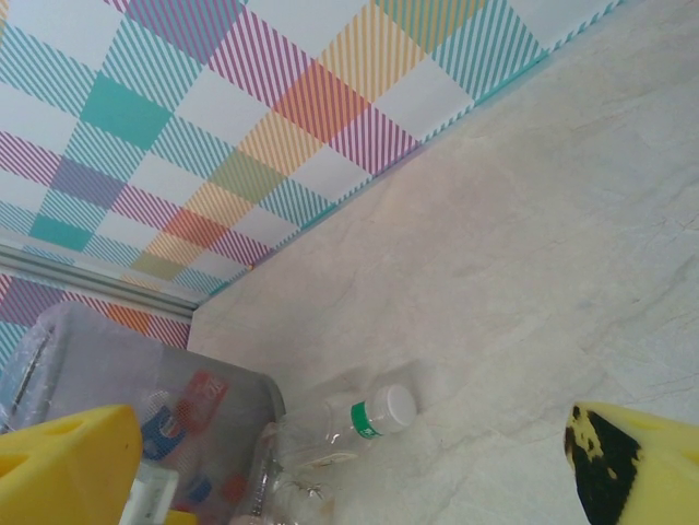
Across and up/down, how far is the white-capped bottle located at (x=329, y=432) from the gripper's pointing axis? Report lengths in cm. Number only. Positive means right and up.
-1.9, -29.2
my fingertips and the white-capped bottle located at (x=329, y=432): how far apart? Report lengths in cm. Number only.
39.4
